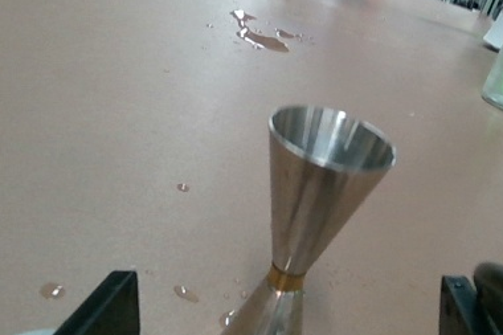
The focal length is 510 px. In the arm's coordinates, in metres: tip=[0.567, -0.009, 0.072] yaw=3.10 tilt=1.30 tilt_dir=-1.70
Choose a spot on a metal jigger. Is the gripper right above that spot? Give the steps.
Metal jigger: at (303, 253)
Going straight down, the gripper lands: below the picture
Error right in the picture ≈ 0.004 m
Error up in the picture ≈ 0.025 m
Picture right, in the arm's axes = (cos(yaw), sin(yaw)) = (cos(3.10), sin(3.10)) = (-0.999, 0.042)
Picture up, in the arm's axes = (-sin(yaw), cos(yaw)) = (-0.042, -0.999)
Move = error right × picture right + error up × picture up = 0.004 × (-0.999, 0.042) + 0.025 × (-0.042, -0.999) = (-0.005, -0.025) m
Goal = tip + move = (0.567, -0.009) + (-0.005, -0.025) = (0.562, -0.034) m
Distance to move = √((-0.005)² + (-0.025)²) = 0.025 m
Lined up (within 0.02 m)? 0.025 ≥ 0.02, so no
